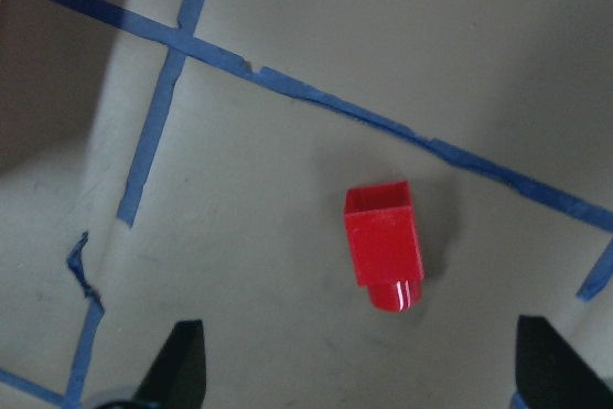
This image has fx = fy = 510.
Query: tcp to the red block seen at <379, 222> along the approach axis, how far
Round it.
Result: Roughly 3 in
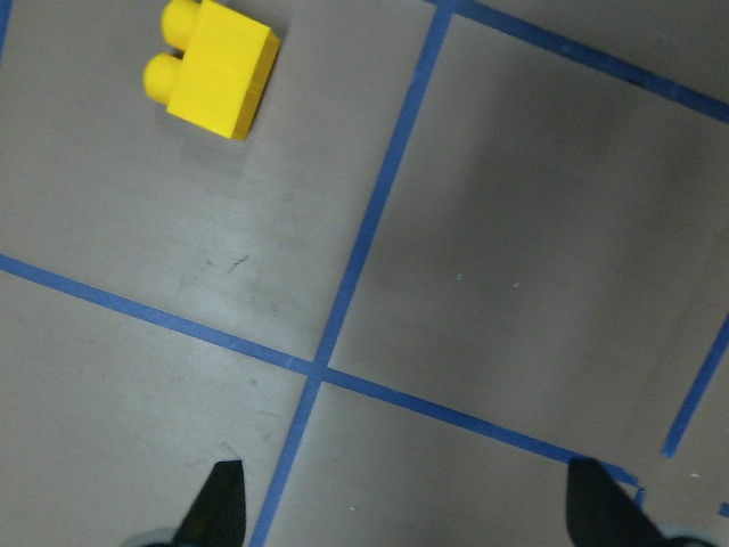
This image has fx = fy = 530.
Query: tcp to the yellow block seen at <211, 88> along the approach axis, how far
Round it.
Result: Roughly 5 in
